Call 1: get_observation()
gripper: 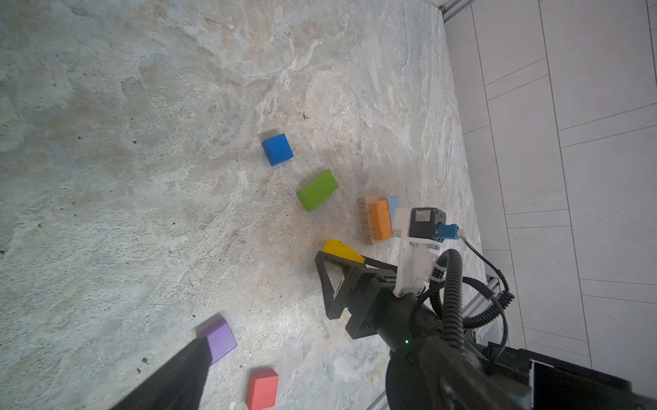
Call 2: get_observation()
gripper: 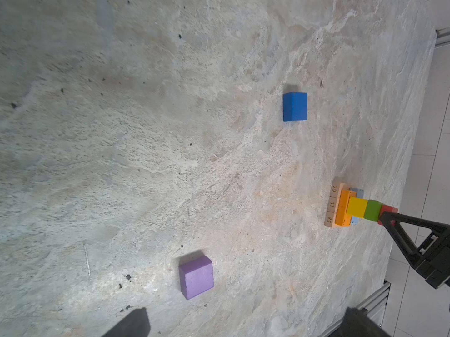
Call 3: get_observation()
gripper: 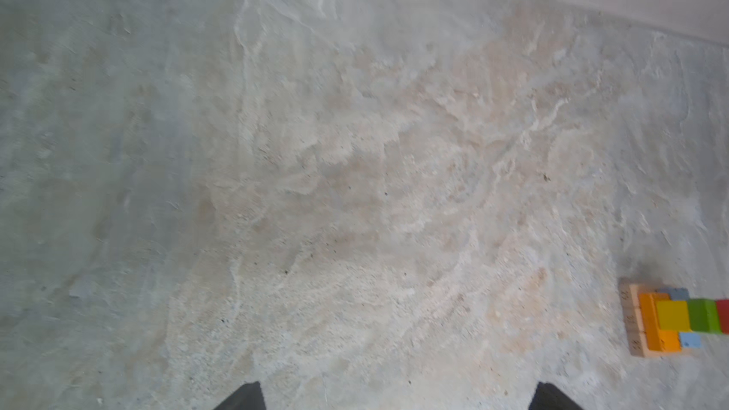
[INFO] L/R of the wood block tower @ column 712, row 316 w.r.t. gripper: right
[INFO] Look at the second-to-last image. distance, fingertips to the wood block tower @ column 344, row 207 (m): 0.314
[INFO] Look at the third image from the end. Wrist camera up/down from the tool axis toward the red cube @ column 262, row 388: down
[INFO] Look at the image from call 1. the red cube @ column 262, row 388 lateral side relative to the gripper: left
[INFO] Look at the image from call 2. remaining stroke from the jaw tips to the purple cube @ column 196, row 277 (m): 0.091
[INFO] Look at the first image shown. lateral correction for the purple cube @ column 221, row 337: left
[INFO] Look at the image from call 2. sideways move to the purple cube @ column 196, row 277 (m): left: 0.047
